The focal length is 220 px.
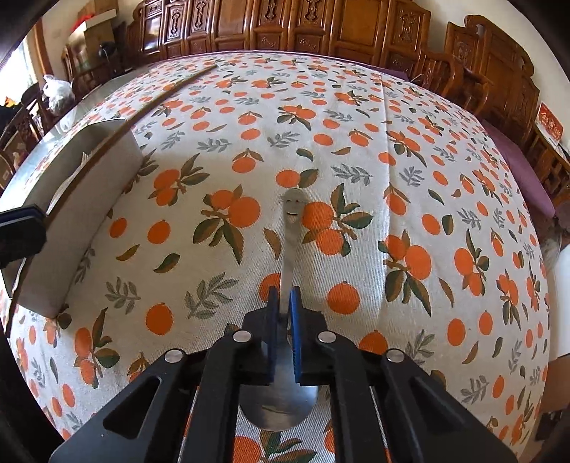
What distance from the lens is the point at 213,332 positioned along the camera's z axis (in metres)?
0.12

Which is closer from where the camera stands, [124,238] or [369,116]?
[124,238]

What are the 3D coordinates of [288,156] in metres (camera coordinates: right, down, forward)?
(0.004, -0.077, 0.193)

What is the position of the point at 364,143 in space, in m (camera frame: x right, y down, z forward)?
(0.088, -0.105, 0.210)

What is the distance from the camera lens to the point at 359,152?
201 millimetres

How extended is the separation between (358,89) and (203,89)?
268 millimetres

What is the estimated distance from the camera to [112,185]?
15.6 cm

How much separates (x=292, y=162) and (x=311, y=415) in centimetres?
19.3

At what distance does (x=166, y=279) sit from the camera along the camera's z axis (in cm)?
13.3

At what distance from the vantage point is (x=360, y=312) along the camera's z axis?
125 millimetres

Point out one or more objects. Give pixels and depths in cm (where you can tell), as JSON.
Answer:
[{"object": "tray", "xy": [103, 171], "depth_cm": 14.0}, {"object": "held chopstick", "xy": [150, 103]}, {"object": "metal spoon", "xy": [291, 221], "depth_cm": 15.7}, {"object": "white bag", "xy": [57, 91]}]

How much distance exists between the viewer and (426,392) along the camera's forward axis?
4.5cm

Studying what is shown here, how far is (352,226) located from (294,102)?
205 millimetres

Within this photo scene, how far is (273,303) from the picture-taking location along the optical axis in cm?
10.5

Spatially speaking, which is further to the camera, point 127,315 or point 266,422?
point 127,315

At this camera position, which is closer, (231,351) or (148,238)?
(231,351)

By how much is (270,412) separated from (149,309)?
10.0 centimetres

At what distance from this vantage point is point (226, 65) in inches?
14.56
